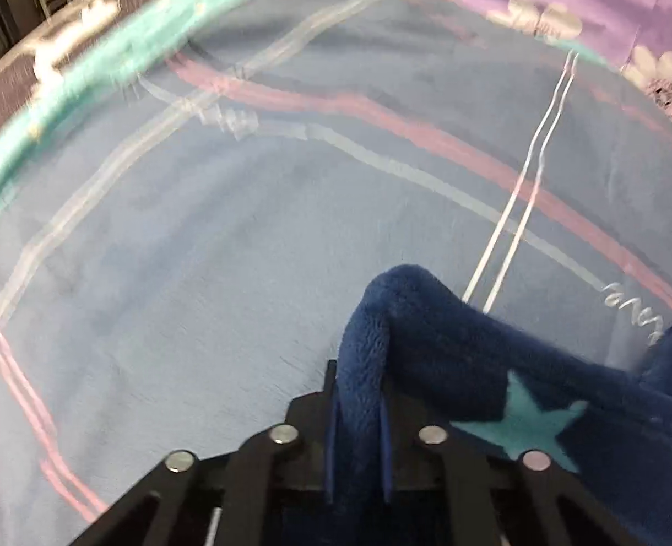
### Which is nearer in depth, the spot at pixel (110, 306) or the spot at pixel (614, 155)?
the spot at pixel (110, 306)

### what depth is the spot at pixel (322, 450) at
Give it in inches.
3.0 inches

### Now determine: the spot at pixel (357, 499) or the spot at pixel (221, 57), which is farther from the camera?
the spot at pixel (221, 57)

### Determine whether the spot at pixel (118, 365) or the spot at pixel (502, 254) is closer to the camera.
the spot at pixel (118, 365)

